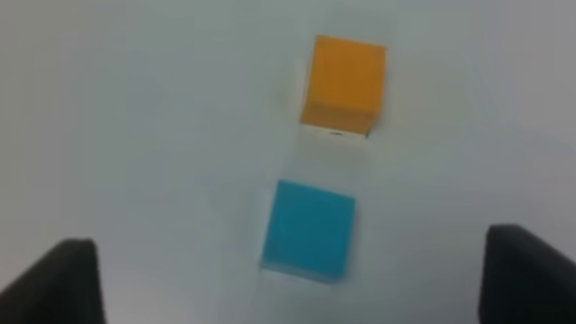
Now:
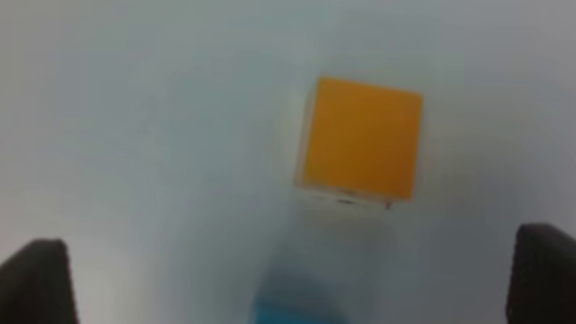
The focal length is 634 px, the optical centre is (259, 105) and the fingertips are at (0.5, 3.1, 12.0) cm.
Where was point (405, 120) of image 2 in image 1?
[375, 62]
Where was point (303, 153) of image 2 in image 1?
[306, 89]
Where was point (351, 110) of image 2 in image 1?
[338, 55]
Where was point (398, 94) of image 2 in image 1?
[370, 46]
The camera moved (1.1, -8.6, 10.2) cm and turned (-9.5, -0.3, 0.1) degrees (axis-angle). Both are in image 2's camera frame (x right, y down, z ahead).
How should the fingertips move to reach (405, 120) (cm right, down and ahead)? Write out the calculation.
Same point in image 1: (375, 62)
Lens distortion: small
Without the rotation = (375, 62) rotated by (9.5, 0.3, -0.1) degrees = (381, -46)
Disparity in y = -46 - 120 = -166 px
Pixels from centre = -46 - 105 = -151 px
Depth = (focal length × move down - pixels from centre × move ahead) / disparity = (634 × (-8.6) - (-151) × 10.2) / (-166) = (-5452.4 - (-1540.2)) / (-166) = -3912.2 / (-166) = 23.6 cm
Right of the camera = (x - centre x) × depth / focal length = (405 - 259) × 23.6 / 634 = 5.4 cm
Down from the camera = (y - centre y) × depth / focal length = (120 - 105) × 23.6 / 634 = 0.6 cm
From the fingertips = (right, down, depth) - fingertips = (5.4, 0.6, 23.6) - (0.5, 3.1, 12.0) = (4.9, -2.5, 11.6) cm
If I closed now, would that point be between the fingertips? no
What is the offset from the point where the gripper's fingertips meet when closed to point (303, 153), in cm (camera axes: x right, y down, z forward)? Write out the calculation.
Same point in image 1: (306, 89)
Lens distortion: small
Without the rotation = (306, 89) rotated by (9.5, 0.3, -0.1) degrees = (310, -18)
Disparity in y = -18 - 153 = -171 px
Pixels from centre = -18 - 105 = -123 px
Depth = (focal length × move down - pixels from centre × move ahead) / disparity = (634 × (-8.6) - (-123) × 10.2) / (-171) = (-5452.4 - (-1254.6)) / (-171) = -4197.8 / (-171) = 24.5 cm
Right of the camera = (x - centre x) × depth / focal length = (303 - 259) × 24.5 / 634 = 1.7 cm
Down from the camera = (y - centre y) × depth / focal length = (153 - 105) × 24.5 / 634 = 1.9 cm
From the fingertips = (right, down, depth) - fingertips = (1.7, 1.9, 24.5) - (0.5, 3.1, 12.0) = (1.2, -1.2, 12.5) cm
If I closed now, would that point be between the fingertips? no
